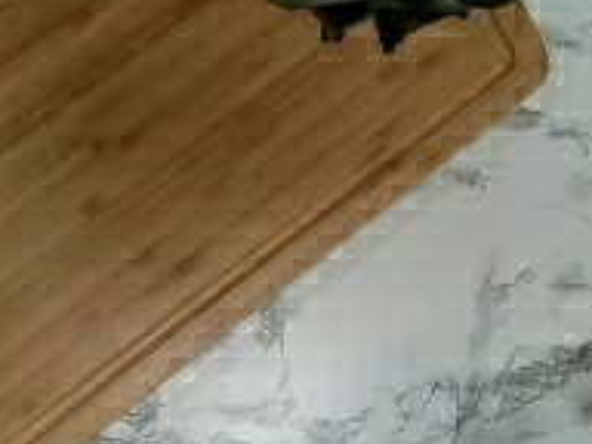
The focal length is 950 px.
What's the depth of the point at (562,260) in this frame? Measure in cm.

48.2 cm

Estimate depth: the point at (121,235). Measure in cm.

45.0 cm

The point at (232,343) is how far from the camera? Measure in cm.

45.7 cm

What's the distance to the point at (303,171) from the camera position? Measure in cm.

46.3 cm

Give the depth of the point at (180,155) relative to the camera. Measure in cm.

45.8 cm

